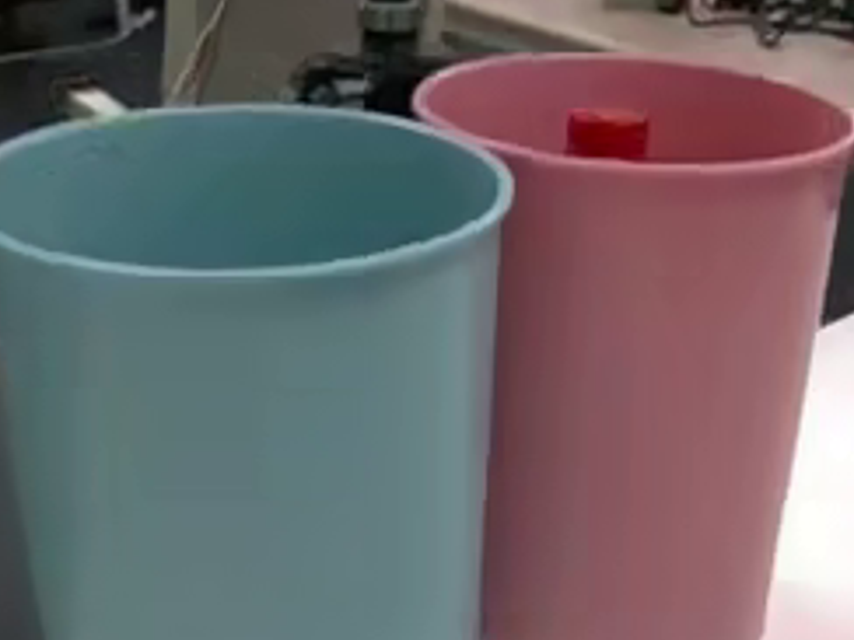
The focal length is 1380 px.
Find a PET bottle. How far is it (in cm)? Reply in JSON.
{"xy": [603, 127], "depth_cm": 51.8}
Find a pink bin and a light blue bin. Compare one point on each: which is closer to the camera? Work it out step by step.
Pink bin: pixel (649, 382), depth ≈ 48.1 cm
Light blue bin: pixel (232, 484), depth ≈ 37.7 cm
Compare the depths: 37.7 < 48.1
Closer: light blue bin
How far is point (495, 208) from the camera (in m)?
0.399
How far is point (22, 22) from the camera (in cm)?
529.5
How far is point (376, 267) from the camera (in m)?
0.359
